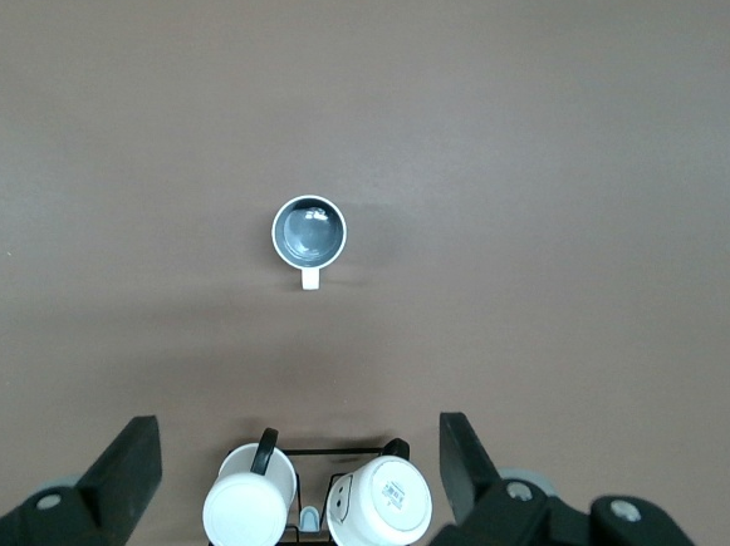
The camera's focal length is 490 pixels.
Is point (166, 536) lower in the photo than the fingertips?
yep

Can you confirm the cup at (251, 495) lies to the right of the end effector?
nope

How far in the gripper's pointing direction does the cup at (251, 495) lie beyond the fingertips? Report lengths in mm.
approx. 315 millimeters

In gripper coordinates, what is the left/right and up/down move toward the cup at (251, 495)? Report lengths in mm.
70 millimeters to the left and 238 millimeters down

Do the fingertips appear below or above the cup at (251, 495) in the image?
above

